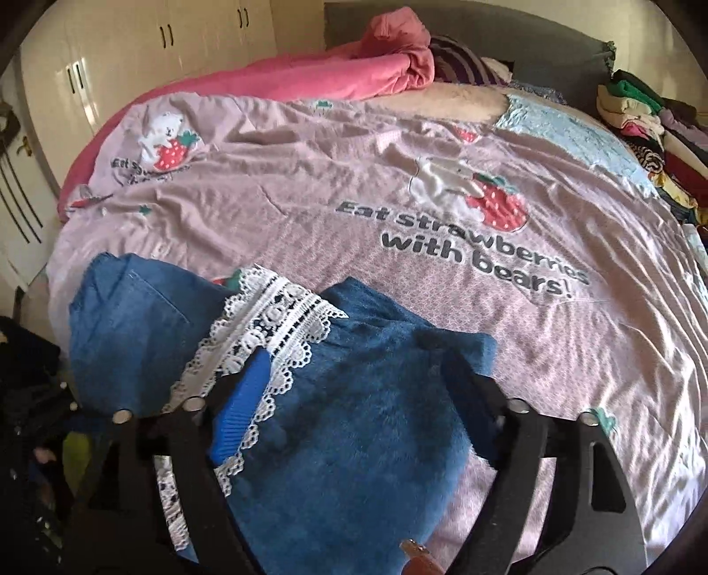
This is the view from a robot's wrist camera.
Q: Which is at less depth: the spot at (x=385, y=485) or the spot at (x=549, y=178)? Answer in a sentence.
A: Weighing the spot at (x=385, y=485) against the spot at (x=549, y=178) for camera distance, the nearer is the spot at (x=385, y=485).
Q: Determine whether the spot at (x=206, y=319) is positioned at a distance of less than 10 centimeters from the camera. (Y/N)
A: N.
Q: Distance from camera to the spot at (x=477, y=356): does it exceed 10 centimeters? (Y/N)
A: Y.
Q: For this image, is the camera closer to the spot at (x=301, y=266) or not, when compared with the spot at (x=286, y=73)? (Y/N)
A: Y.
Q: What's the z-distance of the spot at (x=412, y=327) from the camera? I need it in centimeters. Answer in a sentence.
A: In this image, the depth of the spot at (x=412, y=327) is roughly 16.0 centimeters.
